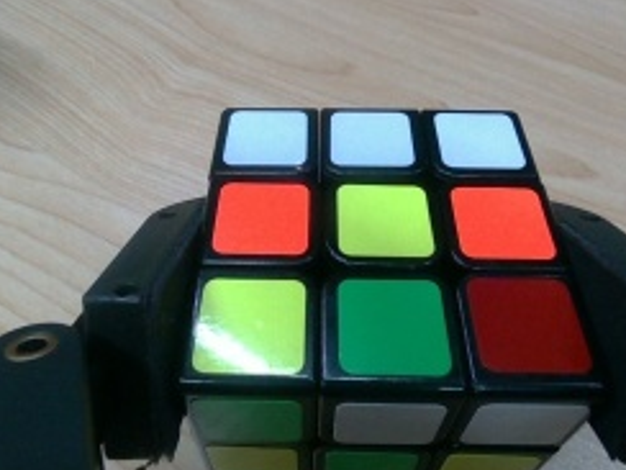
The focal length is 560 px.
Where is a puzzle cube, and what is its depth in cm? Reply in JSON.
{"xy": [368, 242], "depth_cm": 8.4}
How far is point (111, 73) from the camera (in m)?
0.206
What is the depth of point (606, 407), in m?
0.073
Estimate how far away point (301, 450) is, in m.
0.081
